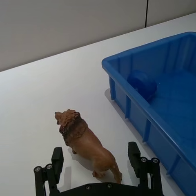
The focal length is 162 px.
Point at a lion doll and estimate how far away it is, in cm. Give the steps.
Position in the image: (85, 143)
Edge pixels: (79, 155), (98, 139)
Size in pixels = √((98 - 79)² + (155 - 139)²) = 25 px
Real size ≈ 2.5 cm
Distance = focal length × real size / size in pixels = 162 × 2.5 / 25 = 16.2 cm
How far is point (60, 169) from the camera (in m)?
0.157
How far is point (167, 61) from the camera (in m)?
0.283
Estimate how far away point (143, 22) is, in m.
0.484
